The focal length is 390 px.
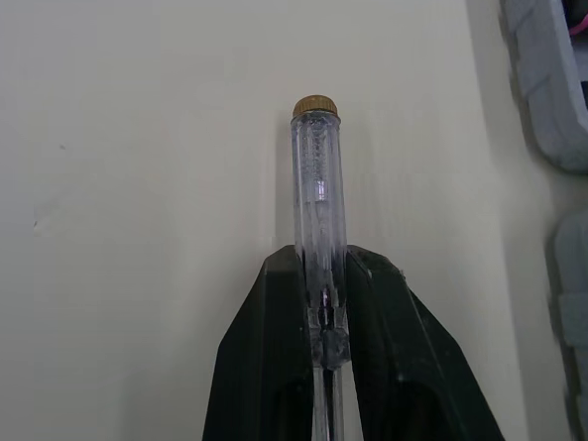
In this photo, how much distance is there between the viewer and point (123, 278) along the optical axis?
0.099m

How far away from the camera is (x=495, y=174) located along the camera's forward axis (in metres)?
0.119

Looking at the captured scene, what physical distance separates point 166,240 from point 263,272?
3.4 centimetres

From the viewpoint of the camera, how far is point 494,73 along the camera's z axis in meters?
0.130

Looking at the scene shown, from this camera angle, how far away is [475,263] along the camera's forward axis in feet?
0.363

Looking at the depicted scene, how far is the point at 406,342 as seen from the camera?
0.211ft

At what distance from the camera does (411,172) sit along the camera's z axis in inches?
4.58

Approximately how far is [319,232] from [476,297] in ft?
0.159

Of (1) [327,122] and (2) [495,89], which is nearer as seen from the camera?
(1) [327,122]

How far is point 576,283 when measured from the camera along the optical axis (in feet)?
0.338

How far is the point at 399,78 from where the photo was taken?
12.5 cm

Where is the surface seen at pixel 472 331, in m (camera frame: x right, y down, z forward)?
(0.048, 0.030, 0.105)

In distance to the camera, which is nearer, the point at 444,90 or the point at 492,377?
the point at 492,377

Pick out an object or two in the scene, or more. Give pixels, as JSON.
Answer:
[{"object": "clear-handled screwdriver", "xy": [316, 172]}]

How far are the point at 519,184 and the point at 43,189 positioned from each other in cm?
13.6

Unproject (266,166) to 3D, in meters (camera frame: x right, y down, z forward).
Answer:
(-0.008, -0.015, 0.111)

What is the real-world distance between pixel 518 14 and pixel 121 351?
158 mm
